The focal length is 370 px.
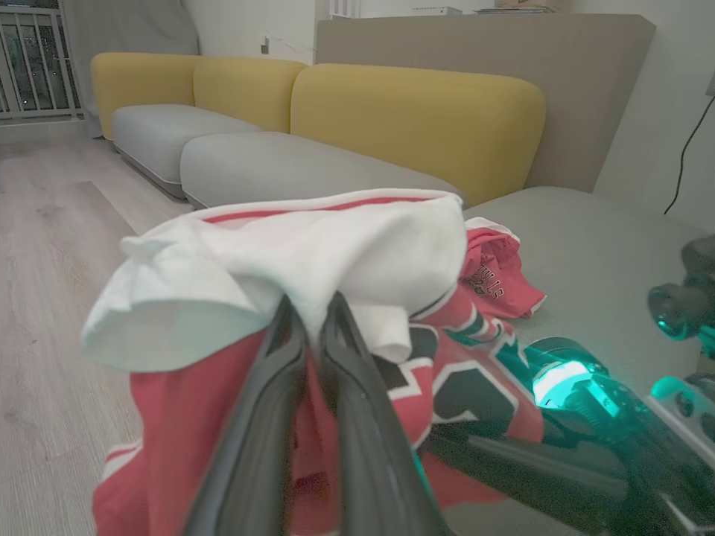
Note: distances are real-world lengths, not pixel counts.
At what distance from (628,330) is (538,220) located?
416 mm

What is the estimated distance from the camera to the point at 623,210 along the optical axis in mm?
1084

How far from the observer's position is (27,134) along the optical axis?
255.7 centimetres

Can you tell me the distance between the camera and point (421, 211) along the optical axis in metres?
0.117

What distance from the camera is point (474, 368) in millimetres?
122

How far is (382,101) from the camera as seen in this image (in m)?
1.448

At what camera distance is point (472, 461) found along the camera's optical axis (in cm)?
12.6

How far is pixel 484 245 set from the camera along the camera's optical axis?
21.42 inches

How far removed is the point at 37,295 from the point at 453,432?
134.8 cm

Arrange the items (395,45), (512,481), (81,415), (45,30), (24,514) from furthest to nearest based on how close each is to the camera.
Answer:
(45,30), (395,45), (81,415), (24,514), (512,481)

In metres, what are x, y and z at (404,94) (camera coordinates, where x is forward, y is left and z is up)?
(1.373, -0.177, 0.660)

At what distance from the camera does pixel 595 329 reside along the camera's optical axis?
0.541 meters

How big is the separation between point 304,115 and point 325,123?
179 mm

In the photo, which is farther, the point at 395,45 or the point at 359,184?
the point at 395,45

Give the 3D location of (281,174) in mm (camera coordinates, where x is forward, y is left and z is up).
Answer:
(1142, 246, 301)

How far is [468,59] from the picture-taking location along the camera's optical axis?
146.2 cm

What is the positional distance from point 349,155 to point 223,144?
52.6 centimetres

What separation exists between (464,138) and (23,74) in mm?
3474

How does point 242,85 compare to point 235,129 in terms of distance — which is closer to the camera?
point 235,129

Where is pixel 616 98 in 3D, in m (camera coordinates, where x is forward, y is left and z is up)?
(1.186, -0.820, 0.539)

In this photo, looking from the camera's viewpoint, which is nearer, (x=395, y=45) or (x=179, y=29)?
(x=395, y=45)

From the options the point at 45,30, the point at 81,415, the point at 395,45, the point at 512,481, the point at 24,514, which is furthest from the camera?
the point at 45,30

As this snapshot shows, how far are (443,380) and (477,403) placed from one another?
14 mm
